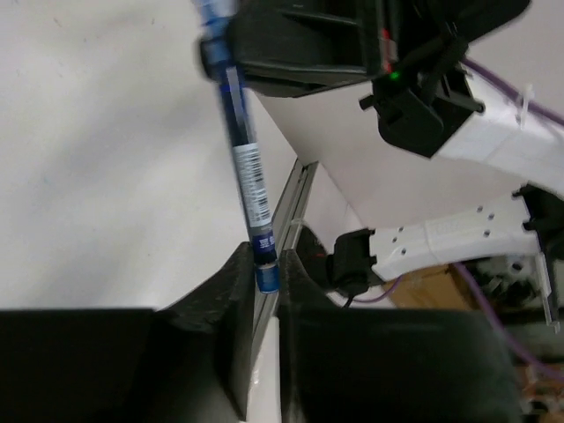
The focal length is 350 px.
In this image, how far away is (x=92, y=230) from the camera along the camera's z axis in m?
0.33

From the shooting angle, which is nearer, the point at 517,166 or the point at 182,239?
the point at 517,166

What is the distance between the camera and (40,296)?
28.2cm

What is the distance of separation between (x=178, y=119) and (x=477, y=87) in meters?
0.36

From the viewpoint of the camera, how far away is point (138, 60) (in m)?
0.44

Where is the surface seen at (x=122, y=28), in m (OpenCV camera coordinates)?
(-0.203, -0.237, 0.436)

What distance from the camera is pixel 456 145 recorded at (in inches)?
11.32

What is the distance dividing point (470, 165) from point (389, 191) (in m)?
0.17

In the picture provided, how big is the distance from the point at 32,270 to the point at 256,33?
0.28m

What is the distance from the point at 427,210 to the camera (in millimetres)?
801

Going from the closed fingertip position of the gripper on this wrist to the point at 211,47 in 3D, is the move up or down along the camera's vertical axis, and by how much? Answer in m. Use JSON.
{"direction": "up", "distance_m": 0.072}

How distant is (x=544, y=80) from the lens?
53.7cm

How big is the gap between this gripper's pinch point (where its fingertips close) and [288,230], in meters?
0.47

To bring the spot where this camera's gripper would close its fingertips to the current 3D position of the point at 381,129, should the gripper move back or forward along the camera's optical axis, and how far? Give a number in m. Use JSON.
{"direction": "forward", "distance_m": 0.128}

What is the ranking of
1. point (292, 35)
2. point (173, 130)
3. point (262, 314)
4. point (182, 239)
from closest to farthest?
point (292, 35) → point (182, 239) → point (173, 130) → point (262, 314)

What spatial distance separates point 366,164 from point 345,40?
2.038ft

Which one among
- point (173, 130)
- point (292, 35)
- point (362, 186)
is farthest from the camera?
point (362, 186)

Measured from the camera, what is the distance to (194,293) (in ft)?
0.30

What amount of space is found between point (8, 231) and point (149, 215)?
0.14 meters

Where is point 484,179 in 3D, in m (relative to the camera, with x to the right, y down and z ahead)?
(0.420, -0.074, 0.713)

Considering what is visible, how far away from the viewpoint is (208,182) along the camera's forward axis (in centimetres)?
48.3

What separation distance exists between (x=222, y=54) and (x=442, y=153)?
239 mm

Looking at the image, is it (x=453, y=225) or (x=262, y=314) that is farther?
(x=262, y=314)

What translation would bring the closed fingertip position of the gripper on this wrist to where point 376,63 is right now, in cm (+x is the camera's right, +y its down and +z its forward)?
(5.1, -8.8, 1.3)

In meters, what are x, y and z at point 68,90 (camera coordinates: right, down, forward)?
(-0.221, -0.129, 0.354)

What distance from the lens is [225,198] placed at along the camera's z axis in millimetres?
502

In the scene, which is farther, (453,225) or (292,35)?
(453,225)
